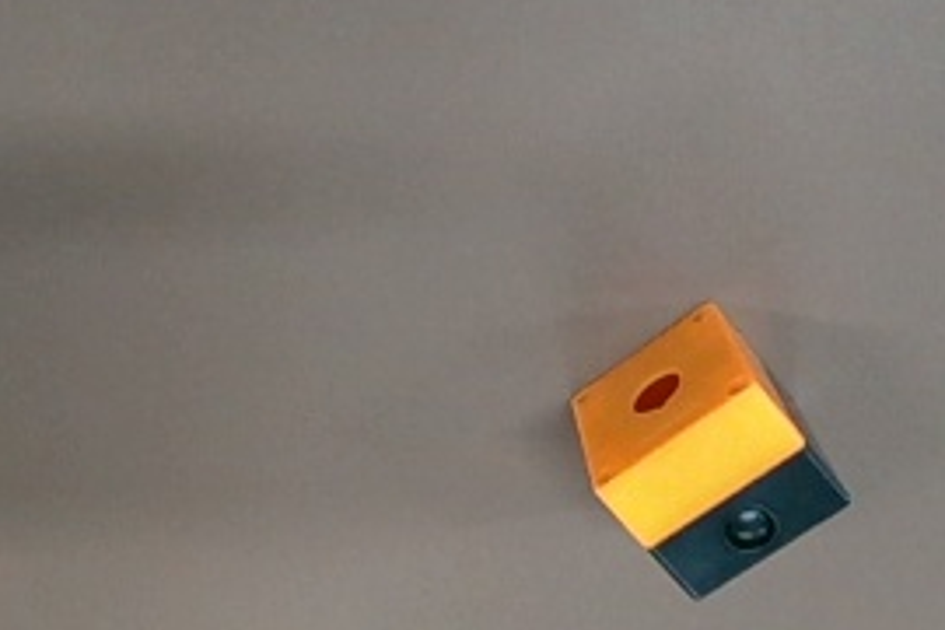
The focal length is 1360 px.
Question: what is distance of the orange-capped switch to the camera
a) 0.242 meters
b) 0.058 meters
c) 0.495 meters
d) 0.118 meters
Answer: c

Question: In the real world, how wide is the orange-capped switch?
a) 0.036 meters
b) 0.074 meters
c) 0.025 meters
d) 0.052 meters
Answer: b

